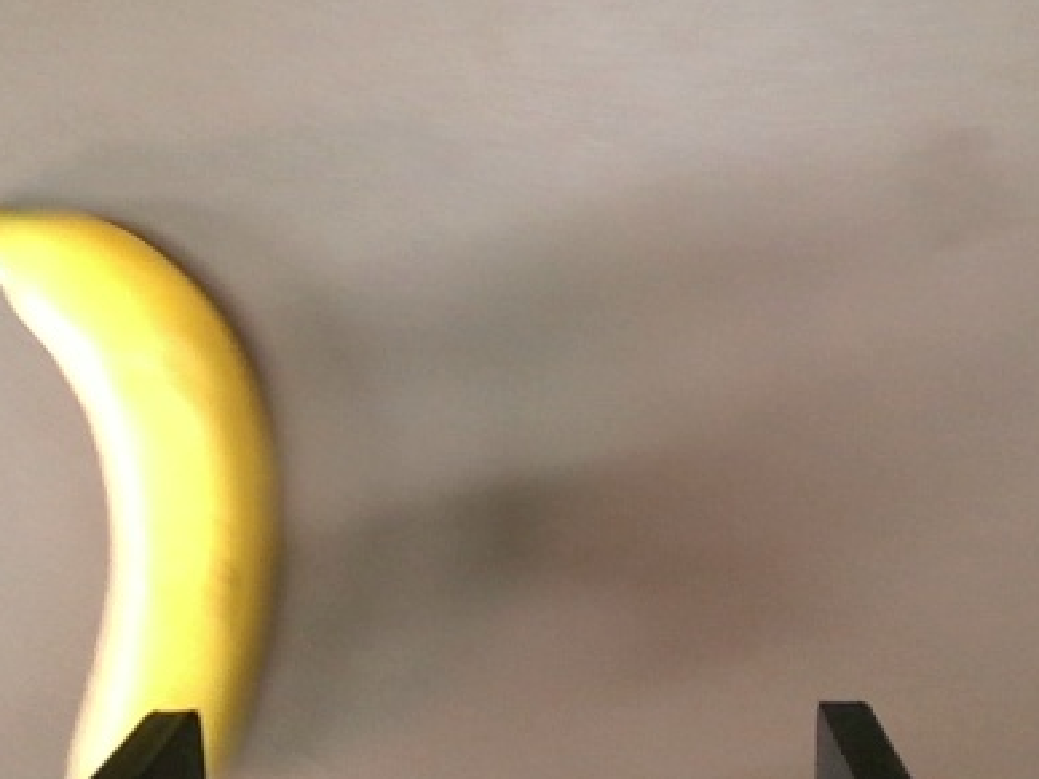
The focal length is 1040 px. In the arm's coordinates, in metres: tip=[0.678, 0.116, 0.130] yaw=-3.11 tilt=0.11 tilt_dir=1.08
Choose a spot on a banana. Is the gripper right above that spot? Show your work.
Banana: pixel (159, 461)
Where the gripper would land: (569, 475)
Offset right in the image: about -0.105 m
Offset up in the image: about 0.013 m
Image right, in the arm's axes = (cos(yaw), sin(yaw)) = (cos(-3.11), sin(-3.11)) = (-1.000, -0.032)
Image up, in the arm's axes = (-sin(yaw), cos(yaw)) = (0.032, -1.000)
Move = offset right * image right + offset up * image up = -0.105 * (-1.000, -0.032) + 0.013 * (0.032, -1.000) = (0.105, -0.010) m
Goal = tip + move = (0.678, 0.116) + (0.105, -0.010) = (0.783, 0.106) m
Distance to move = sqrt(0.105^2 + (-0.010)^2) = 0.105 m
Lined up (within 0.02 m)? 0.105 >= 0.02, so no
